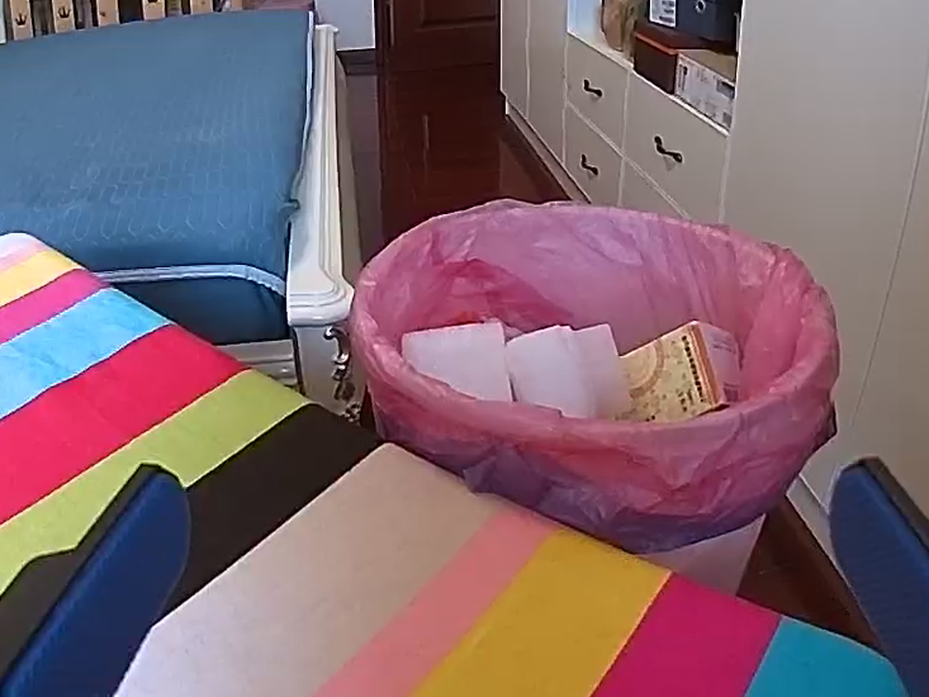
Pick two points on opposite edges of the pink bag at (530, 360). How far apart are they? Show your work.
True size ~ 21.8 cm
Edges: (351, 324), (833, 421)
Size in the image = sqrt((833 - 351)**2 + (421 - 324)**2) = 492 px
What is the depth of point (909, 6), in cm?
78.3
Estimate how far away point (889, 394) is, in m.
0.895
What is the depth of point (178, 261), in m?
0.831
